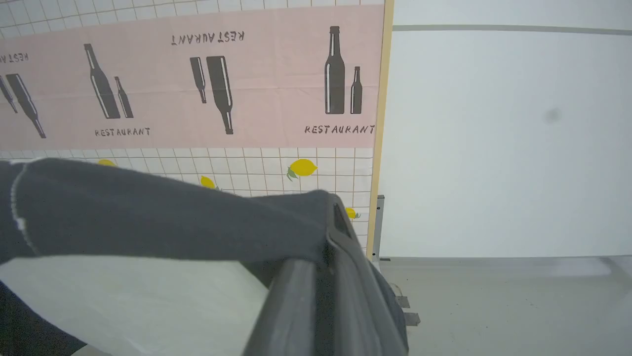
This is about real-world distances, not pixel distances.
how far away is the point at x=437, y=322 from the point at x=210, y=169
Tell me briefly. Somewhere around 875 mm.
how far away is the point at x=582, y=223 from the point at x=507, y=190
Tell me briefly. Somewhere around 349 mm.
how far away is the point at x=580, y=218 from the point at x=509, y=52
Tell me briefly. Somewhere around 684 mm.
what is distance of the point at x=413, y=82 to the camera
Tell me briefly. 711 mm, roughly.
Depth of the point at x=509, y=52 from the viewer? Tell me briefly. About 659 mm from the camera.
whether the point at x=507, y=190 is farther from the viewer than the point at x=210, y=169
(yes/no) Yes.
Range to the point at x=437, y=322? Tell me briefly. 803 mm.
What depth would a depth sensor at the camera report for the point at x=580, y=218? Tell me briefly. 849 mm from the camera.
